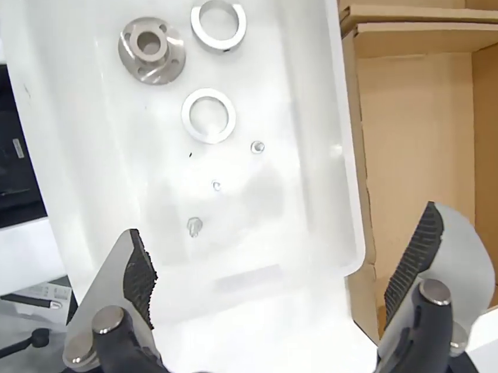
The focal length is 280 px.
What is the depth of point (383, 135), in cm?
32.3
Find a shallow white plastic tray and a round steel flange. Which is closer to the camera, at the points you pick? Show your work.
Shallow white plastic tray: pixel (116, 160), depth ≈ 26.1 cm
Round steel flange: pixel (152, 49), depth ≈ 23.6 cm
Depths: 23.6 < 26.1
Closer to the camera: round steel flange
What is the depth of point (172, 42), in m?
0.246
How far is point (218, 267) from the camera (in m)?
0.304
